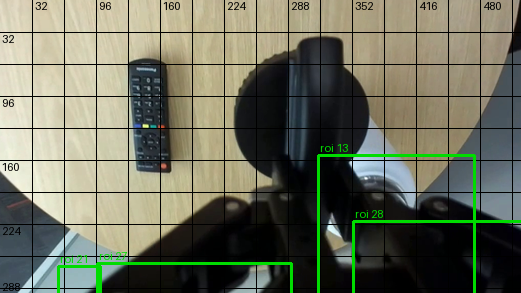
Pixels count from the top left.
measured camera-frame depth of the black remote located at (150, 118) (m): 0.498
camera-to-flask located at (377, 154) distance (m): 0.343
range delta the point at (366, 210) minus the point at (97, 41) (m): -0.363
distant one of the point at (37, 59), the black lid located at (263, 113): point at (37, 59)
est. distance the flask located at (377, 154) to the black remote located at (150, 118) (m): 0.302
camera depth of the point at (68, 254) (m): 0.997
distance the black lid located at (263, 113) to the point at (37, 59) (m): 0.460
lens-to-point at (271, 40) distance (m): 0.482
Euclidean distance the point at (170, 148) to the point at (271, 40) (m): 0.212
